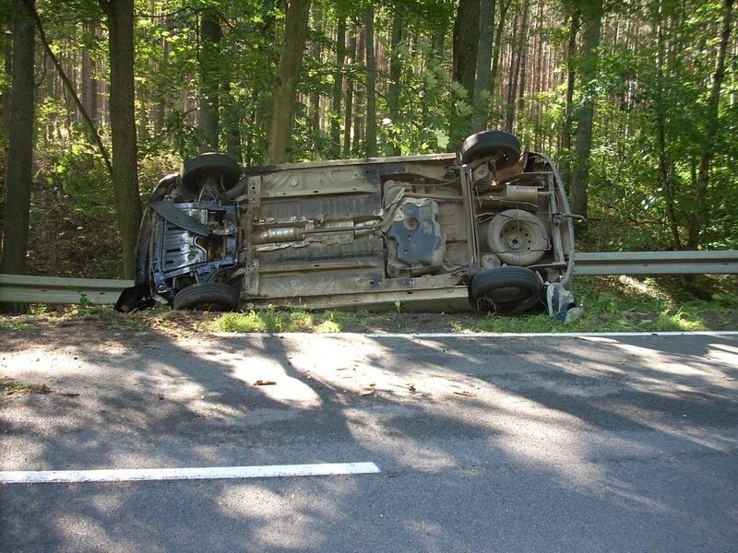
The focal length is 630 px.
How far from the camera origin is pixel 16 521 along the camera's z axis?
2.97 metres

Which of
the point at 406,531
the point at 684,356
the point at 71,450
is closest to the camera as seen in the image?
the point at 406,531

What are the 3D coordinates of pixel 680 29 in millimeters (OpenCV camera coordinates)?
(5923, -4695, 12023)

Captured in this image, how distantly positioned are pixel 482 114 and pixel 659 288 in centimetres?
521

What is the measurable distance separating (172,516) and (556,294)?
573cm

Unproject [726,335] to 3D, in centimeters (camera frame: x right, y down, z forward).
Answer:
(385, 64, 681)

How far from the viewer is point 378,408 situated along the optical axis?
4.48 m

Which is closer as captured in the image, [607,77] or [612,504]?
[612,504]

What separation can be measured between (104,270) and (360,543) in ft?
48.0

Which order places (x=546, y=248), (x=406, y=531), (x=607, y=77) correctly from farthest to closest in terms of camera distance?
(x=607, y=77) > (x=546, y=248) > (x=406, y=531)

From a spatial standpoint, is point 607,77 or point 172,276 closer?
point 172,276

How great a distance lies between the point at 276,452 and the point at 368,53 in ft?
57.4

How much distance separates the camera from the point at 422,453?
381 centimetres

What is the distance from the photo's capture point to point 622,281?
14.1 m

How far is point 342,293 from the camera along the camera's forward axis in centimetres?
809

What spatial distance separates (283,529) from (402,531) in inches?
22.4

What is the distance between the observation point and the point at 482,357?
5.73 metres

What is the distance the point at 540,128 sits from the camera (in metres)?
22.8

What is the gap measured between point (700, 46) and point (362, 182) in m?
8.08

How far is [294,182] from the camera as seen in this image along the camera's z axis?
8570 mm

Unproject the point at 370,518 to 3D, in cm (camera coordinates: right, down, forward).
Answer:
(1, 120, 313)

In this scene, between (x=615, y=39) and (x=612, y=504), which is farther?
(x=615, y=39)

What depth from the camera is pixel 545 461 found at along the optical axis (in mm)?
3746
